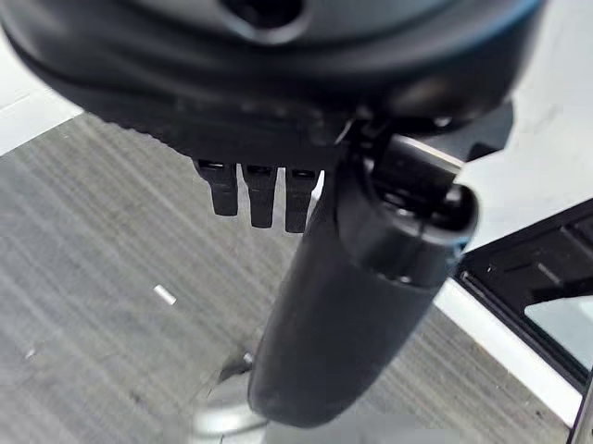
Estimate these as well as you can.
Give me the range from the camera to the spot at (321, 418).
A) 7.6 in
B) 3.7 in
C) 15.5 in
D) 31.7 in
B
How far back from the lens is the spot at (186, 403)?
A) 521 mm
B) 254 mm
A
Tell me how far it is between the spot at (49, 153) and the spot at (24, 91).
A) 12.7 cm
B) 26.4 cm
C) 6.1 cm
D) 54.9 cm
A
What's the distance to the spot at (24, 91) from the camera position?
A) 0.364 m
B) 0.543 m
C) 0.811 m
B
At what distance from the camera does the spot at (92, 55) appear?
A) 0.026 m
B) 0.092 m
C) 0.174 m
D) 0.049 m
D
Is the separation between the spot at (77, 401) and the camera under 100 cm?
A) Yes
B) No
A
